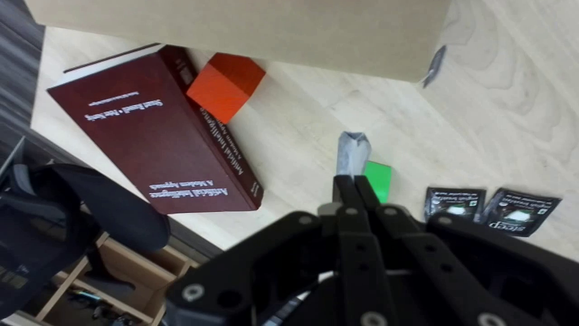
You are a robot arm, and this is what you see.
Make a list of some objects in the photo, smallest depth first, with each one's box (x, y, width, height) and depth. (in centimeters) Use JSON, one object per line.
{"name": "cardboard box", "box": [25, 0, 425, 82], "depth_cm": 21.1}
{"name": "orange cube", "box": [187, 53, 79, 71], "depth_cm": 31.4}
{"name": "black tea packet", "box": [483, 188, 79, 49], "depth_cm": 38.0}
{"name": "black tea packet", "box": [424, 187, 62, 36], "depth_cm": 38.9}
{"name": "dark red book", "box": [47, 44, 216, 170], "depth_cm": 39.0}
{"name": "black office chair", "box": [0, 164, 170, 155], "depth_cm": 127.8}
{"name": "wooden drawer organizer", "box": [34, 234, 164, 92], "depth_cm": 221.1}

